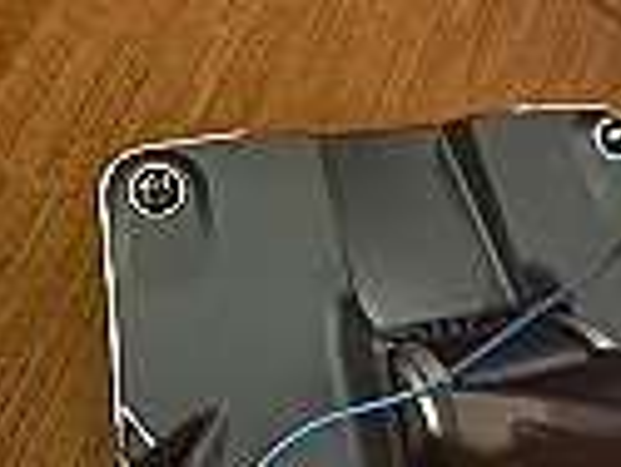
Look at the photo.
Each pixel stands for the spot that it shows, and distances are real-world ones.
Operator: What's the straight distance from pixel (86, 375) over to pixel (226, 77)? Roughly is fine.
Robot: The direct distance between pixel (86, 375) and pixel (226, 77) works out to 53 cm.
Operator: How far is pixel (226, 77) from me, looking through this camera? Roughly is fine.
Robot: The depth at pixel (226, 77) is 77 cm.
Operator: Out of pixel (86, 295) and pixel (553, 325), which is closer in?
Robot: Comparing pixel (86, 295) with pixel (553, 325), the nearer to the camera is pixel (553, 325).
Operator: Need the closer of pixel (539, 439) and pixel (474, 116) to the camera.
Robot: For pixel (539, 439) versus pixel (474, 116), closer to the camera is pixel (539, 439).
